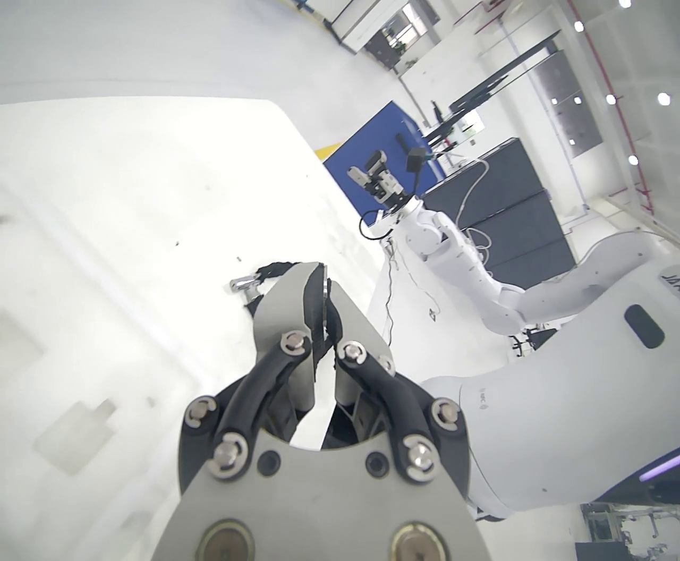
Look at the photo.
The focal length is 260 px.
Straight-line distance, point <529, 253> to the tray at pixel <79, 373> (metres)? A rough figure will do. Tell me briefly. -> 4.7 meters or so.
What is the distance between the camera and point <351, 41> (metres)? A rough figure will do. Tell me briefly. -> Depth: 4.5 meters.
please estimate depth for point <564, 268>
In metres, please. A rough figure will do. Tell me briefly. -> Somewhere near 3.5 meters.
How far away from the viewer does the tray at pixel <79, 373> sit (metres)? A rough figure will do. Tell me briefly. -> 0.2 meters or so.
